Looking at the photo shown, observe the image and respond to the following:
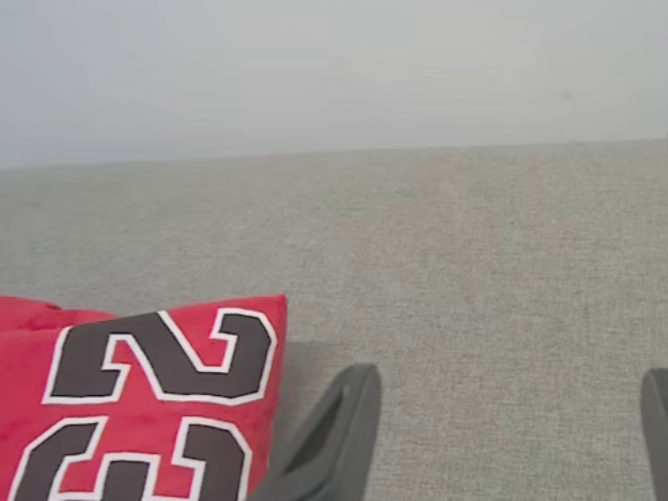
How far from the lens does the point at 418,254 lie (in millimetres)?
368

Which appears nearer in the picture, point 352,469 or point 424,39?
point 352,469

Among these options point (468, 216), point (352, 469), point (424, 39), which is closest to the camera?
point (352, 469)

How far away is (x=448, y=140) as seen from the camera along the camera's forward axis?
0.703 metres

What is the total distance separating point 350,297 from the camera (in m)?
0.350

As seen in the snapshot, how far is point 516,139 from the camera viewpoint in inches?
26.65

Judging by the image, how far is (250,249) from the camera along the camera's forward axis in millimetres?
412

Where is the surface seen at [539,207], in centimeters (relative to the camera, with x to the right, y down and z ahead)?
(12.1, -2.6, 38.2)

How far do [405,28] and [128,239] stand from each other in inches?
13.44

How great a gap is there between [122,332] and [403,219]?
0.587 feet

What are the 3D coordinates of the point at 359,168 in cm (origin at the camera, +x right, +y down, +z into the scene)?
(1.9, -5.8, 48.7)

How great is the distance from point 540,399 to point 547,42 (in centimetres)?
44.6

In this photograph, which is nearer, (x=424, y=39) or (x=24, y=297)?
(x=24, y=297)

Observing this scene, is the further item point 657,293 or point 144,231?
point 144,231

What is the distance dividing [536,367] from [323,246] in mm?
156

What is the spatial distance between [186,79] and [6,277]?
0.357 meters

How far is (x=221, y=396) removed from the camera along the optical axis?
0.255 metres

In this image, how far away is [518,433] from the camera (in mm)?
258

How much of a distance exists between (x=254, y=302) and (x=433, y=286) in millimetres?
101

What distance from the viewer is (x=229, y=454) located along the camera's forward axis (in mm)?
245

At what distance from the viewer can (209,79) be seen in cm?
74.9

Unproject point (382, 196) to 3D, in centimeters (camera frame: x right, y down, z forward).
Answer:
(3.1, -3.4, 43.4)

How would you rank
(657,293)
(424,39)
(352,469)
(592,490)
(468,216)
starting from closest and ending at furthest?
(352,469) → (592,490) → (657,293) → (468,216) → (424,39)
